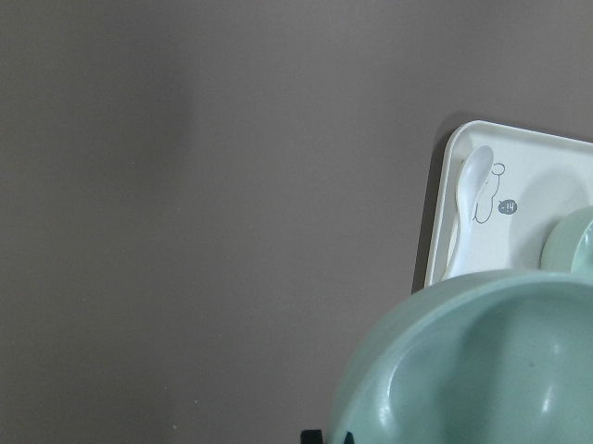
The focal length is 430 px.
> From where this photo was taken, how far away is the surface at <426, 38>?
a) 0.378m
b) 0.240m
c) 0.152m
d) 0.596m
a) 0.378m
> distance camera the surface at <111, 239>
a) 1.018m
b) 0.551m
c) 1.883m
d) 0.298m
d) 0.298m
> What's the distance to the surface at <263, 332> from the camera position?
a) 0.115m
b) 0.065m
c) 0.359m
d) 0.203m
c) 0.359m
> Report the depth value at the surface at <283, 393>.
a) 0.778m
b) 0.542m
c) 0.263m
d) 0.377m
d) 0.377m
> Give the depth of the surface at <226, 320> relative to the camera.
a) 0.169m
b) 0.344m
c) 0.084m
b) 0.344m
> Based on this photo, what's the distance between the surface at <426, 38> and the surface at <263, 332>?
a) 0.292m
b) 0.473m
a) 0.292m
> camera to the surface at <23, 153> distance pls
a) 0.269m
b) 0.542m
a) 0.269m
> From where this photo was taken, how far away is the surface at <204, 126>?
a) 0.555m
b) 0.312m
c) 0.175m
b) 0.312m
